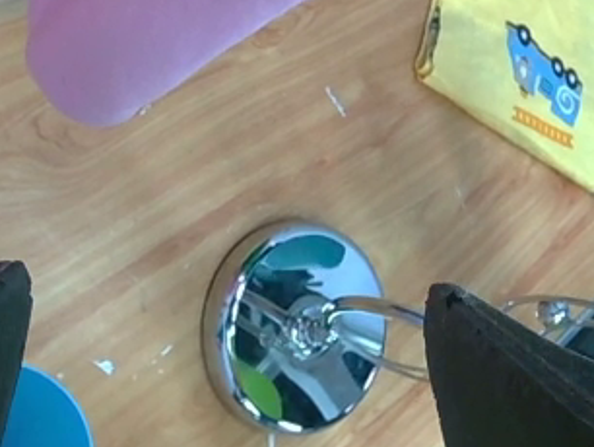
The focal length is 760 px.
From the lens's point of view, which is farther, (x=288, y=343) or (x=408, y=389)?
(x=408, y=389)

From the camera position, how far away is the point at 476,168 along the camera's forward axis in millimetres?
659

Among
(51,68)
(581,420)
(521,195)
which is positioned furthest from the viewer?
(521,195)

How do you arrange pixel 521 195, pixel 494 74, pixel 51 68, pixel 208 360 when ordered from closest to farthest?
pixel 51 68
pixel 208 360
pixel 494 74
pixel 521 195

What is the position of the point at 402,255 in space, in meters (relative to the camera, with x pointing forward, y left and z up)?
(0.606, -0.081, -0.025)

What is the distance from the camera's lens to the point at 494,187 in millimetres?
673

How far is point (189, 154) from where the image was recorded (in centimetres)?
49.2

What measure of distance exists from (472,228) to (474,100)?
0.107m

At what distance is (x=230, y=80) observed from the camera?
511 mm

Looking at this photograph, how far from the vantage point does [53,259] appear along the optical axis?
1.429 ft

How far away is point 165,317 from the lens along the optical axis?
18.89 inches

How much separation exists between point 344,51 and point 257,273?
0.617 feet

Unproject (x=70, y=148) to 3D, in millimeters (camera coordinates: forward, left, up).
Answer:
(442, 135, 45)

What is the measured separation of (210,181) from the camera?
0.501 meters

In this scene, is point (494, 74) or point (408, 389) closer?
point (408, 389)

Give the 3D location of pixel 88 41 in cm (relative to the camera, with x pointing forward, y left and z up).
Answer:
(26.1, 7.4, 6.4)

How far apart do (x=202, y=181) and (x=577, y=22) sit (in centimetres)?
43.1

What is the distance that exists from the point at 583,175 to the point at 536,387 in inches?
26.47

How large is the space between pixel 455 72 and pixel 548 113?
0.120m

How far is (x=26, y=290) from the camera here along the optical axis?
150 millimetres

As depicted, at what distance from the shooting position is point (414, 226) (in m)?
0.614

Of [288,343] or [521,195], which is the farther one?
[521,195]

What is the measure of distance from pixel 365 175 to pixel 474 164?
123mm
